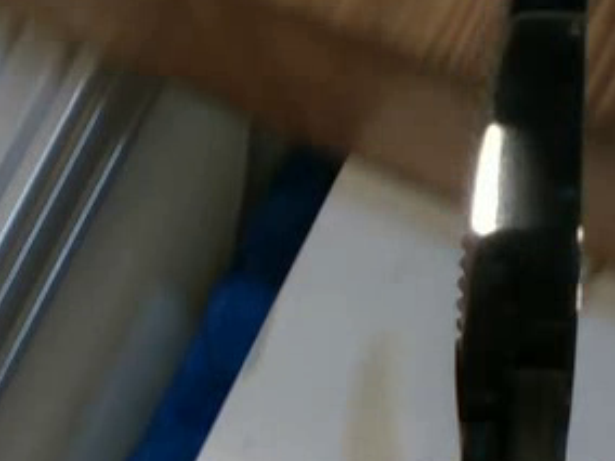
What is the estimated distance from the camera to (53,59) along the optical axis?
589 millimetres

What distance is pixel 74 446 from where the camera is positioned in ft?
2.305

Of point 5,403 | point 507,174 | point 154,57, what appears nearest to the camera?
point 507,174

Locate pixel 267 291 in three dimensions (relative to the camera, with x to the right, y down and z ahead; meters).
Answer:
(-0.022, 0.033, 0.712)

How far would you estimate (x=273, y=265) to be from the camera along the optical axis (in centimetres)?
71.6

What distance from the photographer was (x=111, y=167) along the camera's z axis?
60.5 centimetres

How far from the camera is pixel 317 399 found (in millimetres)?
474

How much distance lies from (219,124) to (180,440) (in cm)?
17.2

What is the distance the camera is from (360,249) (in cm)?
48.9

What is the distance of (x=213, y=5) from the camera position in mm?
410

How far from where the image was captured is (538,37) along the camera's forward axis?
0.506 ft

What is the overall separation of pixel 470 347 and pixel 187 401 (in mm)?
554

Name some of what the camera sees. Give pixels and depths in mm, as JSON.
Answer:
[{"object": "knife", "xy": [531, 213], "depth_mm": 159}]

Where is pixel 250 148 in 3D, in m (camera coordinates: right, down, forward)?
(-0.033, -0.047, 0.750)

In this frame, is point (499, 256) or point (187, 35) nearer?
point (499, 256)

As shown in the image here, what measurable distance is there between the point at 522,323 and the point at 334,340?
31.8cm

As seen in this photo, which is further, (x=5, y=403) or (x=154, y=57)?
(x=5, y=403)

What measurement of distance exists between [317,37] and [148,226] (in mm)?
313
